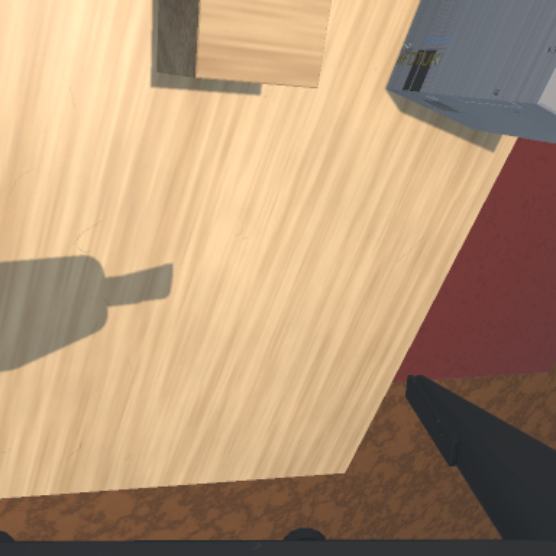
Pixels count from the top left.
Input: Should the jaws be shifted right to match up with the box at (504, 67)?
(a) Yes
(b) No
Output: a
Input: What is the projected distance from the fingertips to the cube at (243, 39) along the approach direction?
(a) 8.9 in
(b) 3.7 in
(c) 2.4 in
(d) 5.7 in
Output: b
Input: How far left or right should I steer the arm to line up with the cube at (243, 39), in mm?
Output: right: 13 mm
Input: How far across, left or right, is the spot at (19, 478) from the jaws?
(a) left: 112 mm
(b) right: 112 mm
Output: a
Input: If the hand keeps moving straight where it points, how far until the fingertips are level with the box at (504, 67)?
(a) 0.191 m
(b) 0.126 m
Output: b
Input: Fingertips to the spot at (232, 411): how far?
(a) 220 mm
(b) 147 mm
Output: a
